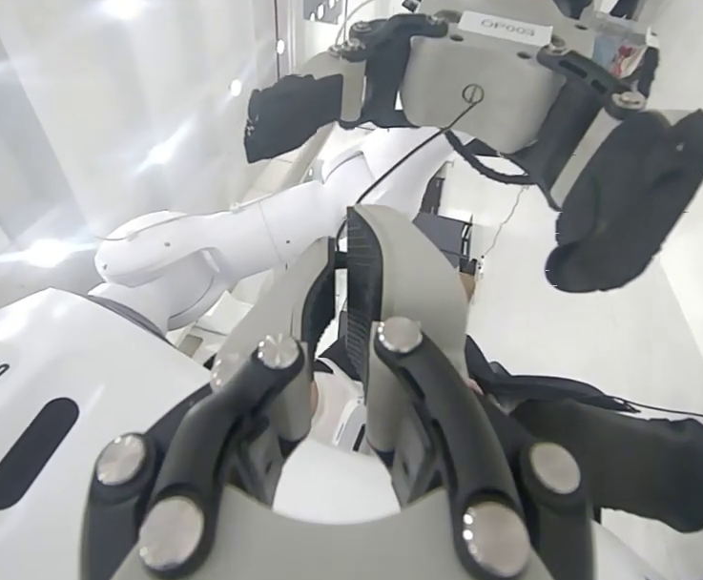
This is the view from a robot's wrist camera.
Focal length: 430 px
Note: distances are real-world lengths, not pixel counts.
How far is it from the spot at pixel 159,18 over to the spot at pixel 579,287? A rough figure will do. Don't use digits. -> eighteen feet
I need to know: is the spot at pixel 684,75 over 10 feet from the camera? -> no
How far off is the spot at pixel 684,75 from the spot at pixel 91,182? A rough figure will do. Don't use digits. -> fifteen feet
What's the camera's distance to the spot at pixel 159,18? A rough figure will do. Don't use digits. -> fourteen feet
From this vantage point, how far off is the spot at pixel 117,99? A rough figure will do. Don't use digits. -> thirteen feet
